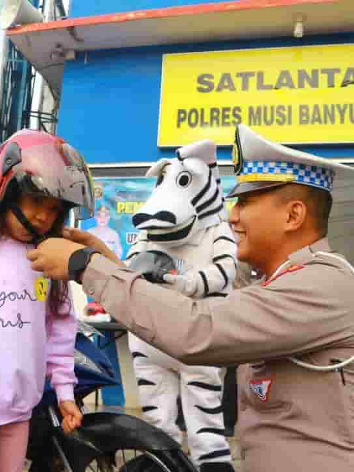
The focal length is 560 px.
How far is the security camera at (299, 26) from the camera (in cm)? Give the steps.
Edge pixels: (300, 15), (297, 38)
True size ≈ 25.1 cm
Size in pixels = √((300 - 297)² + (38 - 15)²) = 23 px
Distance = focal length × true size / size in pixels = 560 × 25.1 / 23 = 611.1 cm
